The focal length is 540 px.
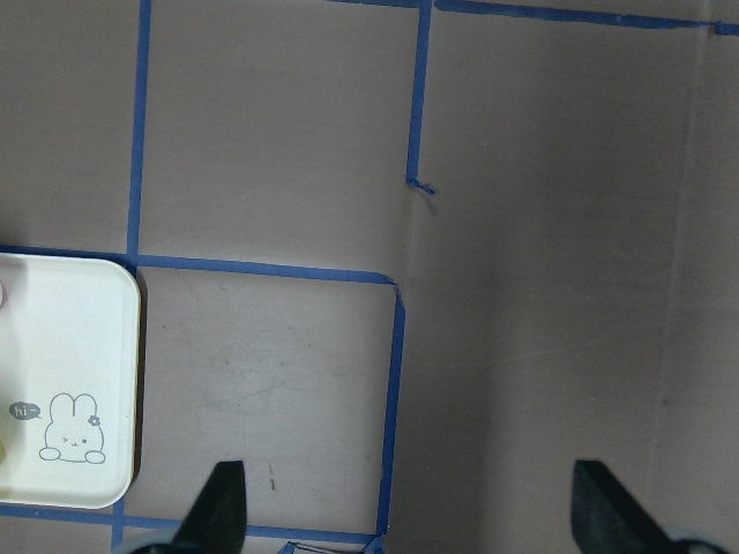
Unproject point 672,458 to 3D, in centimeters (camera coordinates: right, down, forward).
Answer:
(27.4, 16.4, 48.7)

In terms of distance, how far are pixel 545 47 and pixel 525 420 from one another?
0.33 metres

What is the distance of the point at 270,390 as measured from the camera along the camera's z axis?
0.48m

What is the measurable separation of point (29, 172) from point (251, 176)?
0.20 m

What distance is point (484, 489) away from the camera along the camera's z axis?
1.599 ft

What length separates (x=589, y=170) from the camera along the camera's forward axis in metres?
0.47

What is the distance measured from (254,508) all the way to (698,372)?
1.378 ft

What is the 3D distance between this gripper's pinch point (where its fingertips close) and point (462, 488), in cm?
36.0

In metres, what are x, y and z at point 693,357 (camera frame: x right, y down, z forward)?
(0.289, 0.070, 0.481)

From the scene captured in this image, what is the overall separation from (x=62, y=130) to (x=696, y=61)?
557 mm

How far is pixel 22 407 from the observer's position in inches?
18.87

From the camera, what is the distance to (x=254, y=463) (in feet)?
1.59

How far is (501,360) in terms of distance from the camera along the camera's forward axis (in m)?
0.48

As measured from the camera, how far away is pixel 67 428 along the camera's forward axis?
18.92 inches

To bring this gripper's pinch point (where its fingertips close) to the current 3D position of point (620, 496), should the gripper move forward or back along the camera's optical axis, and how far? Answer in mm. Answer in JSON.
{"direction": "back", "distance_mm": 36}

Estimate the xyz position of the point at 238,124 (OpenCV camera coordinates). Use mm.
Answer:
(-117, -135, 467)

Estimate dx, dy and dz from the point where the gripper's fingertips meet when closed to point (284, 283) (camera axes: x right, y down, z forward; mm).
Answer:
(-90, -54, 315)

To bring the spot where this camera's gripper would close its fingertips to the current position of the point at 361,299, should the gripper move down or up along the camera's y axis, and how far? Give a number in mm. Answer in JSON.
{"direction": "up", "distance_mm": 39}

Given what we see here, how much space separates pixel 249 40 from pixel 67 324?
29.7 cm

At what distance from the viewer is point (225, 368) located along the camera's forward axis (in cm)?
48.0

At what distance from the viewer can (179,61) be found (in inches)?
18.26

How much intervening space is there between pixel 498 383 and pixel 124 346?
1.100 feet
